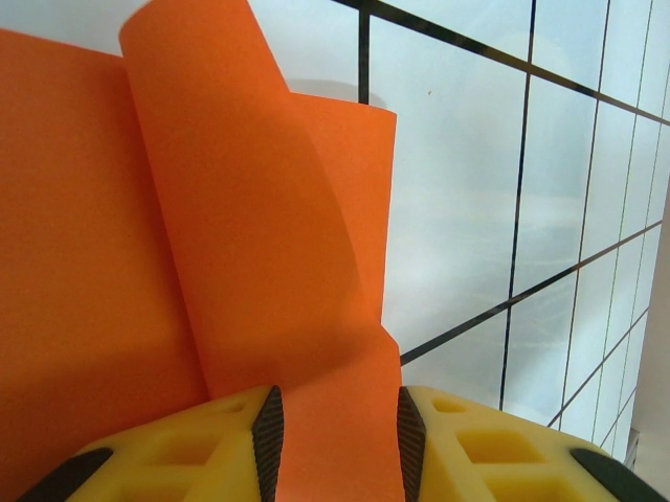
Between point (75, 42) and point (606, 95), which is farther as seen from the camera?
point (606, 95)

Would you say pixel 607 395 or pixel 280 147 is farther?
pixel 607 395

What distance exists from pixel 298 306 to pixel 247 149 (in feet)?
0.11

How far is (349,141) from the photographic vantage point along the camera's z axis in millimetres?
97

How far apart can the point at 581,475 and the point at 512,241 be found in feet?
0.45

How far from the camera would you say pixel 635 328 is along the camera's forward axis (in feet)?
1.43

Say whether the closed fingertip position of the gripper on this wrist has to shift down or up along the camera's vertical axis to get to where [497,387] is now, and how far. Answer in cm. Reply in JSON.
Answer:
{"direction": "down", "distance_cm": 2.8}

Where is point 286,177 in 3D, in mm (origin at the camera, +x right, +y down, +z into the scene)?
(-9, -15, 80)

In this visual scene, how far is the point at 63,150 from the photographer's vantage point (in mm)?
61

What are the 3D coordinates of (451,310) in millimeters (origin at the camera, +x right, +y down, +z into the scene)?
(43, 21, 151)

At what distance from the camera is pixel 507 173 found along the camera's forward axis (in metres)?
0.17

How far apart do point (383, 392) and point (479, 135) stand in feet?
0.31

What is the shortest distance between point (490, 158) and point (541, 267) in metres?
0.08

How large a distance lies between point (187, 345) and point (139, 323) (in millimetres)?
11

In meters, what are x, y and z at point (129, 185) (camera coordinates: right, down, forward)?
(-0.033, -0.011, 0.068)

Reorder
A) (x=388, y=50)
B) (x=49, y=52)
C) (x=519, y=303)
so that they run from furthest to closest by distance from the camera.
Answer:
(x=519, y=303) > (x=388, y=50) > (x=49, y=52)

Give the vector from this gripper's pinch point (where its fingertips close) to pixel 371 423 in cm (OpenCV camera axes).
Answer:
(0.9, 1.1, 1.7)

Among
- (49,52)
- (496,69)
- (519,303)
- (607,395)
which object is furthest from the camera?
(607,395)

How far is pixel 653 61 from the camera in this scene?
0.32m

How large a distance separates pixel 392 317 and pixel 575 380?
9.24 inches

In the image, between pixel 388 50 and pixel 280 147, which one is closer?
pixel 280 147

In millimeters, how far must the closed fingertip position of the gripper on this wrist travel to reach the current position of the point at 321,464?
21

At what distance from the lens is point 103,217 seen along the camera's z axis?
2.58 inches

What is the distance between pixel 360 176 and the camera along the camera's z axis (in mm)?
101

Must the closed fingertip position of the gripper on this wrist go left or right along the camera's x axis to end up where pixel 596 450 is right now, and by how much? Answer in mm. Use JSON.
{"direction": "right", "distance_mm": 39}

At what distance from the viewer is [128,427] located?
7.3cm

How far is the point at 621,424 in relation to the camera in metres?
0.45
